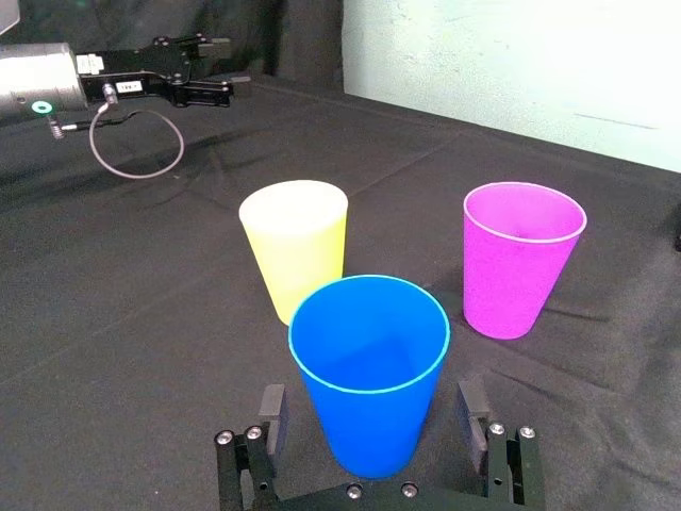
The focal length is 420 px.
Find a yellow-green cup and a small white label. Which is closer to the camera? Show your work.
Yellow-green cup: at (292, 218), depth ~ 27.8 cm
Small white label: at (123, 87), depth ~ 38.4 cm
Compare the depths: 27.8 < 38.4
Closer to the camera: yellow-green cup
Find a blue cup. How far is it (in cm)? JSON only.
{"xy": [369, 334], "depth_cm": 20.9}
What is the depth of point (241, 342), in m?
0.275
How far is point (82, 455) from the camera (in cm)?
21.7
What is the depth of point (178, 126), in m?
0.631
